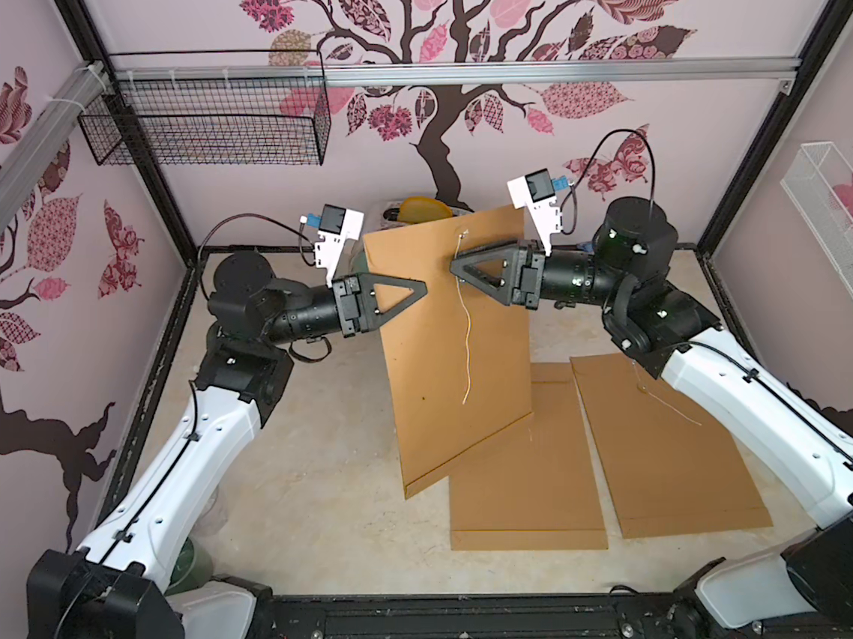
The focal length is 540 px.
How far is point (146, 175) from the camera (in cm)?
106.1
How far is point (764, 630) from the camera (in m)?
0.775
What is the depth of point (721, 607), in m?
0.622
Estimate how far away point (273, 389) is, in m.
0.565
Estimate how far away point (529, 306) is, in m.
0.576
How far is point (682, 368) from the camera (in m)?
0.516
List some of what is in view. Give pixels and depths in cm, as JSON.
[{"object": "white wire shelf", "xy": [845, 225], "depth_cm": 87.2}, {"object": "black wire basket", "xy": [181, 124], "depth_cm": 122.4}]
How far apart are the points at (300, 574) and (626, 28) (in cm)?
101.4
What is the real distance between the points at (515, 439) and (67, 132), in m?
0.859
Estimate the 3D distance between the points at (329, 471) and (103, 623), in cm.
53.3
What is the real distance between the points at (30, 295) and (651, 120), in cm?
109.1
